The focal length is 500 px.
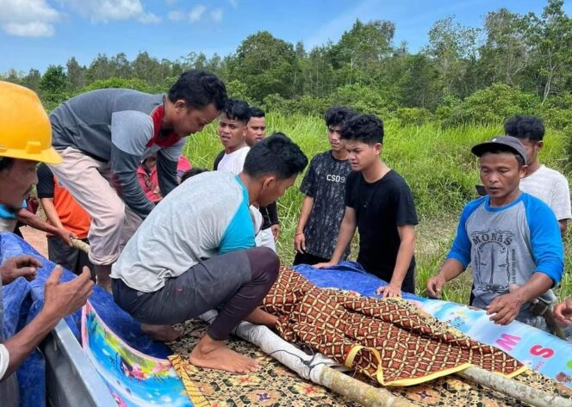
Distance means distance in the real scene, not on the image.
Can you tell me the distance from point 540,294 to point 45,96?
21228 millimetres

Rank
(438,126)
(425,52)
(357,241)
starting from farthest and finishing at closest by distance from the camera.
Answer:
(425,52) > (438,126) > (357,241)

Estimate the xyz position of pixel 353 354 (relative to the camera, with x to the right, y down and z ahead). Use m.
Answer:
(0.27, 0.60, 1.98)

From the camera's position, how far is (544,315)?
2473 mm

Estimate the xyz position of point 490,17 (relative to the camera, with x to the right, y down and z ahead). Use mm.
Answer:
(10291, -9359, 25266)

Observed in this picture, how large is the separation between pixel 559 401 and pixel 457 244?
1.15m

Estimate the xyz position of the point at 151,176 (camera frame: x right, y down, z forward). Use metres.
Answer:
(-1.02, -0.20, 3.82)

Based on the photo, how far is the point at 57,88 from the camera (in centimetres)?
2450

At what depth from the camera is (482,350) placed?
83.0 inches

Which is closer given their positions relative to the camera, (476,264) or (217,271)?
(217,271)

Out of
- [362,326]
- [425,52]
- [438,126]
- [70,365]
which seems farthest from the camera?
[425,52]

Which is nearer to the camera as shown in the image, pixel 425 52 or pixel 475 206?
pixel 475 206

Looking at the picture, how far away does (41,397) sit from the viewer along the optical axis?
61.2 inches

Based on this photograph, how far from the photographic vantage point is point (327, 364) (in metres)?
2.01

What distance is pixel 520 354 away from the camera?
2234mm

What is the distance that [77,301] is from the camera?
5.03 ft

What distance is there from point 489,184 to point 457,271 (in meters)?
0.55

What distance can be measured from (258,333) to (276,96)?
16.5 metres

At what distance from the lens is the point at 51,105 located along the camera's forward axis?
51.8ft

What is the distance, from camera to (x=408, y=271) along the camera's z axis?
307 centimetres

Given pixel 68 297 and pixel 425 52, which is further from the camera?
pixel 425 52

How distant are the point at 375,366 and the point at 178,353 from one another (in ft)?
2.77

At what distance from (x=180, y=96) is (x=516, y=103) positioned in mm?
13141
